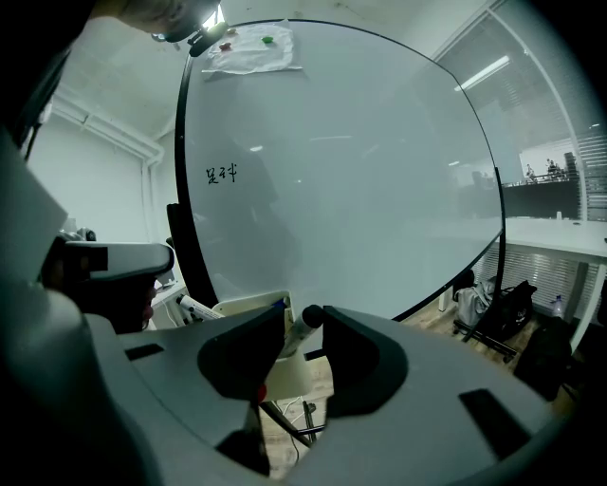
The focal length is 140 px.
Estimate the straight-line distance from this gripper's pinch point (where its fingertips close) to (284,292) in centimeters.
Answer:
11.1

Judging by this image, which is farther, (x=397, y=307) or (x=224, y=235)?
(x=397, y=307)

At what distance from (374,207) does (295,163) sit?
152mm

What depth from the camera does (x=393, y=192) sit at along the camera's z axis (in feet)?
0.784

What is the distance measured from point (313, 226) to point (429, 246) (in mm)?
276

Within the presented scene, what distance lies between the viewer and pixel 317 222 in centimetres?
21.8

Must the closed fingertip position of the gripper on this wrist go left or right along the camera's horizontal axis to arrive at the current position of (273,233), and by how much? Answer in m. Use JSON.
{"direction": "left", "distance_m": 0.037}

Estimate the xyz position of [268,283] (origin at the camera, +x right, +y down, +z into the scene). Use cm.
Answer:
(-5.3, 6.5, 21.2)

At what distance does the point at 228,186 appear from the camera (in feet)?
0.626

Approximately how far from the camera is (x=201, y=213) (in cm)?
18.6

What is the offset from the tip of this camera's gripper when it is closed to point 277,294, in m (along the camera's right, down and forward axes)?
(-0.033, 0.029, 0.102)

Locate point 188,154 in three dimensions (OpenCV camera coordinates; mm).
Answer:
(-185, -139, 172)

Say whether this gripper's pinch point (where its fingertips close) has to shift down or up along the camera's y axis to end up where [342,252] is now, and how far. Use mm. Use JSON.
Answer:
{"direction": "up", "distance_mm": 35}

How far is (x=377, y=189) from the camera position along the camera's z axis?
0.232 meters

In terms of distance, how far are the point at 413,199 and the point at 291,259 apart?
10.69 inches

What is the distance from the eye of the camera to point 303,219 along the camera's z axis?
214mm

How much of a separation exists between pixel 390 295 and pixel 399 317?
67 mm

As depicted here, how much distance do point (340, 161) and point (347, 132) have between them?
64 millimetres

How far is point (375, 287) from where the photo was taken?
24.4 cm

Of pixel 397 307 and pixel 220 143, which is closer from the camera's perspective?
pixel 220 143

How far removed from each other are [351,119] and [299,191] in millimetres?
179

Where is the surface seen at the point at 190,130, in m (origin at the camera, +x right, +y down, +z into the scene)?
(-0.191, -0.186, 0.167)

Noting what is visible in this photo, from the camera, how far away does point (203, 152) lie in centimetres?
17.7

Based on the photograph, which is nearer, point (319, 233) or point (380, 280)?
point (319, 233)

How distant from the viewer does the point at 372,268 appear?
24.1 cm
